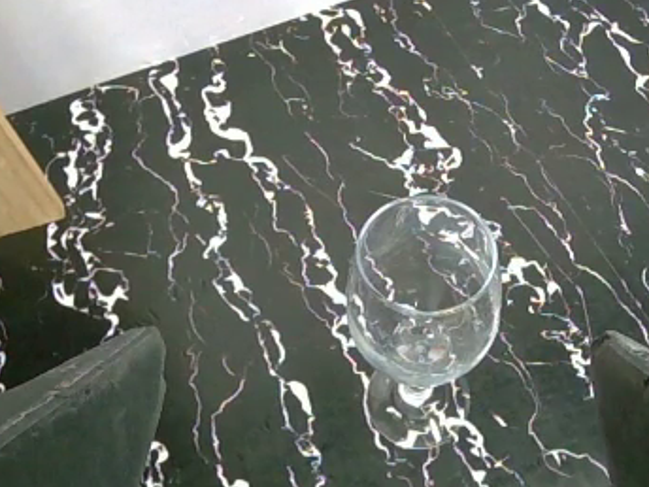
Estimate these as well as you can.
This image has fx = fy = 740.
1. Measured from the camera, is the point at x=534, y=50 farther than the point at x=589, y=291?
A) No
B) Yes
B
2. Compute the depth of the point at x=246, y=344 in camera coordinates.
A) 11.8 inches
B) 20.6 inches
B
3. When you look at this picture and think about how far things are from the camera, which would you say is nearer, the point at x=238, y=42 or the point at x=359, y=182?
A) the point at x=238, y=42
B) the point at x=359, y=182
B
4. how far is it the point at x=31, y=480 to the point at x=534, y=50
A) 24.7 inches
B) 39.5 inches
A
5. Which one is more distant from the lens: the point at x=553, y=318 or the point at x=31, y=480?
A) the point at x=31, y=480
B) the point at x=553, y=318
B
